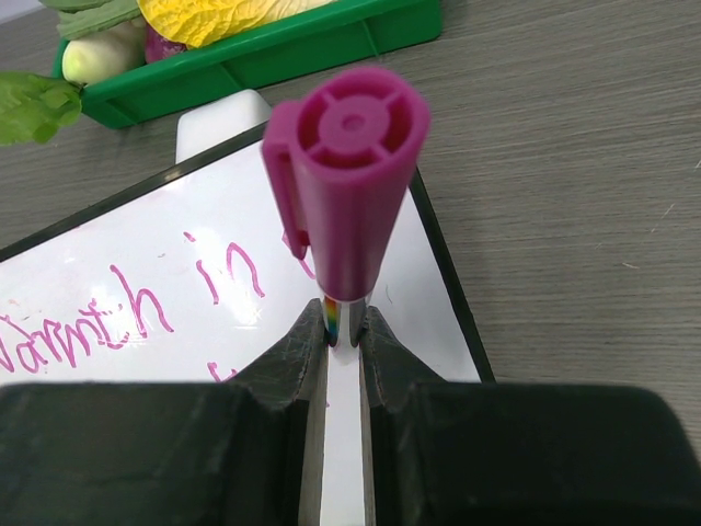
what is distance of the surface at (192, 138) to the camera
I need it in cm. 32.5 cm.
Quick one: how much further out is the surface at (348, 26) than the surface at (559, 287) (cm)? 5.9 cm.
How much is the distance from the surface at (122, 126) to the surface at (243, 110) (cm)? 18.9 cm.
What's the front-to-back distance from the surface at (257, 333) to the surface at (122, 126), relative to the camera (cm)? 23.2 cm.
In this picture, how far from the camera is the surface at (243, 110) (cm)? 31.6 cm.
